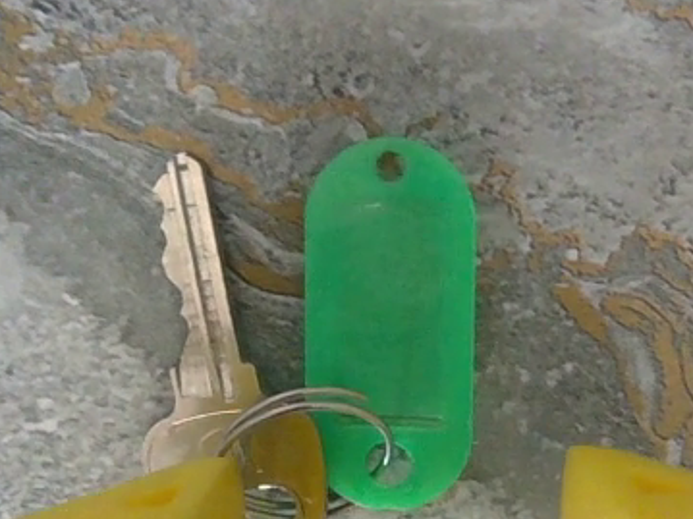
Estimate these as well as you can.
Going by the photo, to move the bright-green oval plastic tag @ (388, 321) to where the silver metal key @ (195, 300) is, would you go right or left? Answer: left
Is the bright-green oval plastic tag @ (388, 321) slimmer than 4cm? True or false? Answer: true
